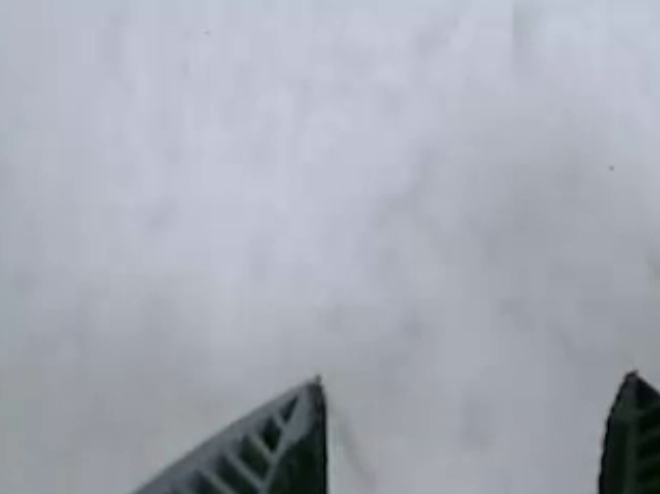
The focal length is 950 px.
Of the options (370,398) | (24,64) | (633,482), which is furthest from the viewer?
(24,64)

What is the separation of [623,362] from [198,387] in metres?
0.083

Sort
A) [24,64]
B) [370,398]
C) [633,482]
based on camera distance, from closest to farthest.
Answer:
[633,482], [370,398], [24,64]

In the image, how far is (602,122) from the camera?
0.193m

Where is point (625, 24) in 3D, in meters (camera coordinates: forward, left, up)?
(0.199, -0.063, 0.048)

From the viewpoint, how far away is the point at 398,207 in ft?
0.642

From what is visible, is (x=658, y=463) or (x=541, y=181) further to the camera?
(x=541, y=181)

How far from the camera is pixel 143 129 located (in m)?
0.213

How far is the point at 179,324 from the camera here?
196 millimetres

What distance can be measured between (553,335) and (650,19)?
0.236ft

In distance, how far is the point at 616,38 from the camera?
0.198 m

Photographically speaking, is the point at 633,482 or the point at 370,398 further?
the point at 370,398

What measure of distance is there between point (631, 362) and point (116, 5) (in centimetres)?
14.1

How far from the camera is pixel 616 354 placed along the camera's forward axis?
0.178m

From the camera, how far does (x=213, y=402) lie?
19.0 cm

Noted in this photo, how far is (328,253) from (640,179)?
6.5 cm

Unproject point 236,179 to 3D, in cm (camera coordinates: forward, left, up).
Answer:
(20.5, 2.0, 1.4)

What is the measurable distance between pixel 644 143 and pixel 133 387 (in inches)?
4.51

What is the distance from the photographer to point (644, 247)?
7.22 inches

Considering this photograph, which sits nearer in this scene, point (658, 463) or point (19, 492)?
point (658, 463)

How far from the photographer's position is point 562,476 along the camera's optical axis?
17.3 centimetres

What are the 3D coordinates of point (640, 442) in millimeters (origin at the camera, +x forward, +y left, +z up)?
(111, -37, -23)
